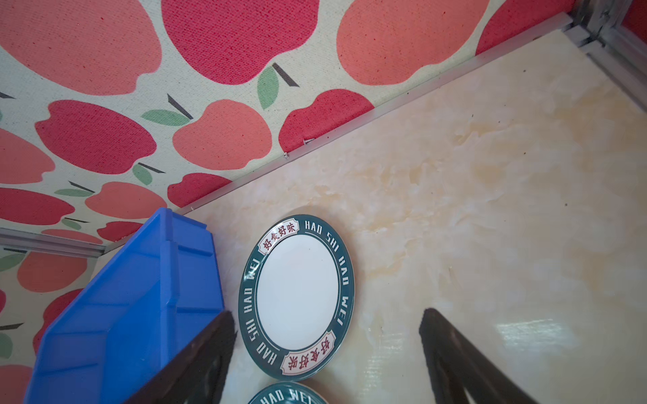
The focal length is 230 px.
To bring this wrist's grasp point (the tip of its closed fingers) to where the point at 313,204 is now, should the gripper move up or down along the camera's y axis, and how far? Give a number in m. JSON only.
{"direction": "up", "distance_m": 0.034}

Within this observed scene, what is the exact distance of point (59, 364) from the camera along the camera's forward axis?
413mm

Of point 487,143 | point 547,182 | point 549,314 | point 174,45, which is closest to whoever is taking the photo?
point 549,314

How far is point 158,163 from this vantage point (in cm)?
44.5

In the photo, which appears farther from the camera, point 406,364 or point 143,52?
point 143,52

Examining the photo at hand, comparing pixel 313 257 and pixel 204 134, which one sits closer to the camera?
pixel 313 257

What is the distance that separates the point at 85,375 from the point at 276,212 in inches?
18.76

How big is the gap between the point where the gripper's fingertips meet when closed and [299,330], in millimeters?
221

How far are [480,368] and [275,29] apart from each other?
0.331 m

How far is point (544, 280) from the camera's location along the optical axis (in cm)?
18.9

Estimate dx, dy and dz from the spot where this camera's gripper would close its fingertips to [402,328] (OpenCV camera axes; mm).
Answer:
(77, 78, 133)

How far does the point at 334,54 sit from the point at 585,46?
0.282 metres

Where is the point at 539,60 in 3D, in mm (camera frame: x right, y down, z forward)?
(238, -138, 253)

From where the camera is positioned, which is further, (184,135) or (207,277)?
(184,135)

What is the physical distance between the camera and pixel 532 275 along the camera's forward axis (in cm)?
19.3

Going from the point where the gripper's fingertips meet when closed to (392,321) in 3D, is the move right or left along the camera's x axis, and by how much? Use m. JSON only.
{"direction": "right", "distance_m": 0.069}

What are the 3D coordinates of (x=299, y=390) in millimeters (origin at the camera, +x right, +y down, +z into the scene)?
(-29, 198, 241)

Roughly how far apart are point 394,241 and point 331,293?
0.320 feet

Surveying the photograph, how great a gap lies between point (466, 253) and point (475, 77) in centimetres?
20.8

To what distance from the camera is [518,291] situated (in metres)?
0.195

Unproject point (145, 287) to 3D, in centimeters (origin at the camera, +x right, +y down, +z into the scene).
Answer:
(-36.8, 17.9, 45.7)

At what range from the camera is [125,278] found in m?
0.423

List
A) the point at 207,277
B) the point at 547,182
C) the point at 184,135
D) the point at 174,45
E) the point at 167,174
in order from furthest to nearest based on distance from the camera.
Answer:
the point at 167,174, the point at 184,135, the point at 207,277, the point at 174,45, the point at 547,182

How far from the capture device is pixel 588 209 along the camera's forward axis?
7.51 inches

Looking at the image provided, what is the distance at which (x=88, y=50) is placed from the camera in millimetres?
277

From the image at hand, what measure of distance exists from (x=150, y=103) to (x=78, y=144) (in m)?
0.175

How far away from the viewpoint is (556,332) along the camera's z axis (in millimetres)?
176
